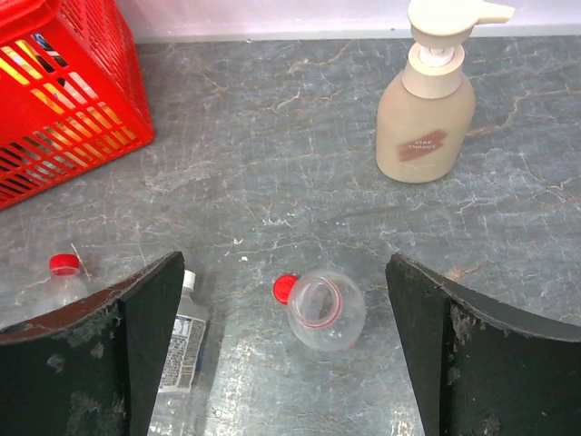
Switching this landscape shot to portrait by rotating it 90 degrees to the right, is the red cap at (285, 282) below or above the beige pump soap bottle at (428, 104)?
above
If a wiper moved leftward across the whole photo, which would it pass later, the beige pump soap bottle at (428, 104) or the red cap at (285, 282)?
the red cap
